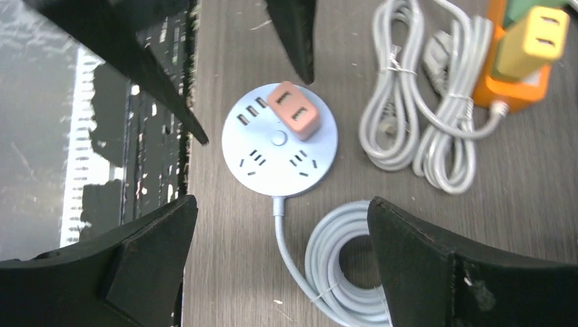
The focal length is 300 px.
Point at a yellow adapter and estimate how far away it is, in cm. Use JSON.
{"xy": [530, 47], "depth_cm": 21.8}
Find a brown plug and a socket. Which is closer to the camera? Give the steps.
Brown plug: pixel (294, 108), depth: about 23.0 cm
Socket: pixel (277, 163), depth: about 27.0 cm
Depths: 23.0 < 27.0
Answer: brown plug
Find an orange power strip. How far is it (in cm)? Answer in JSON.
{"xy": [519, 93], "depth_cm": 25.5}
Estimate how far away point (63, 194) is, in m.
0.313
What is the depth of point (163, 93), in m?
0.153
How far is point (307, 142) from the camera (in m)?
0.271
